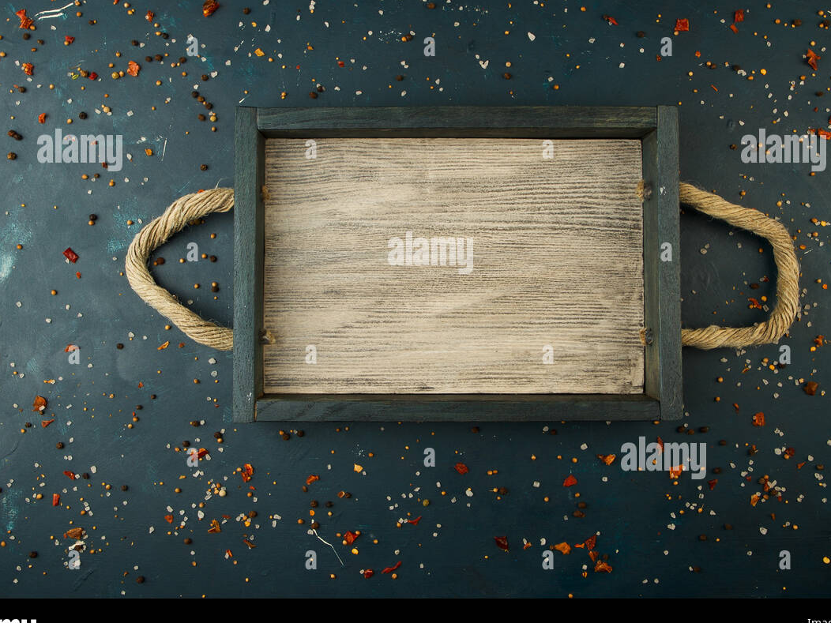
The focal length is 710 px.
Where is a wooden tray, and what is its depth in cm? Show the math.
Pixel: (455, 263)
Opposite edges: (236, 263), (677, 263)
Size in pixels = 677 - 236 = 441 px
True size ≈ 27.5 cm
Depth = focal length * true size / size in pixels = 710 * 27.5 / 441 = 44.3 cm
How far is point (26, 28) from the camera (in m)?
0.47
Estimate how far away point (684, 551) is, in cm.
46.9
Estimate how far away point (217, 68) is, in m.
0.47
